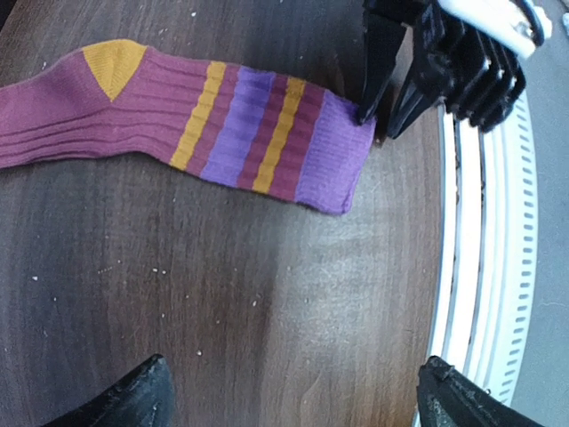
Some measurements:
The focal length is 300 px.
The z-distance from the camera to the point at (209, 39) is 7.1 inches.
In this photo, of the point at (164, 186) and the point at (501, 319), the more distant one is the point at (501, 319).
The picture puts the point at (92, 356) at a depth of 6.1 inches.
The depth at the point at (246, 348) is 6.9 inches.
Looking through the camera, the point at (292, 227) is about 7.3 inches away.
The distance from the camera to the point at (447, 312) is 8.1 inches.
